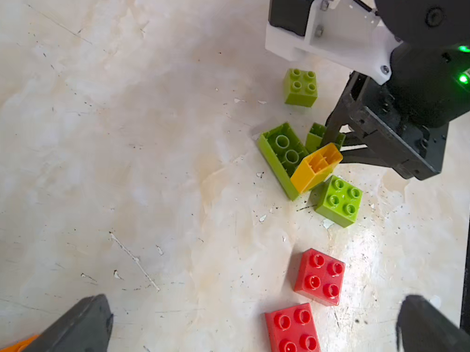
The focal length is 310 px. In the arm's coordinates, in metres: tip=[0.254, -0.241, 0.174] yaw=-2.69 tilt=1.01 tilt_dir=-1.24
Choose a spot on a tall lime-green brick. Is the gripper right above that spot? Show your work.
Tall lime-green brick: at (299, 84)
Where the gripper would land: (210, 325)
Error right in the image ~ 0.081 m
Error up in the image ~ 0.208 m
Image right, in the arm's axes = (cos(yaw), sin(yaw)) = (cos(-2.69), sin(-2.69)) = (-0.900, -0.436)
Image up, in the arm's axes = (-sin(yaw), cos(yaw)) = (0.436, -0.900)
Move = error right * image right + error up * image up = 0.081 * (-0.900, -0.436) + 0.208 * (0.436, -0.900) = (0.018, -0.223) m
Target = tip + move = (0.254, -0.241) + (0.018, -0.223) = (0.272, -0.464) m
Distance to move = sqrt(0.018**2 + (-0.223)**2) = 0.224 m
Lined up (within 0.02 m)? 0.224 >= 0.02, so no
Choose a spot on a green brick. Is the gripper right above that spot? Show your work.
Green brick: at (339, 202)
Where the gripper would land: (210, 325)
Error right in the image ~ 0.109 m
Error up in the image ~ 0.089 m
Image right, in the arm's axes = (cos(yaw), sin(yaw)) = (cos(-2.69), sin(-2.69)) = (-0.900, -0.436)
Image up, in the arm's axes = (-sin(yaw), cos(yaw)) = (0.436, -0.900)
Move = error right * image right + error up * image up = 0.109 * (-0.900, -0.436) + 0.089 * (0.436, -0.900) = (-0.059, -0.128) m
Target = tip + move = (0.254, -0.241) + (-0.059, -0.128) = (0.195, -0.369) m
Distance to move = sqrt((-0.059)**2 + (-0.128)**2) = 0.141 m
Lined up (within 0.02 m)? 0.141 >= 0.02, so no
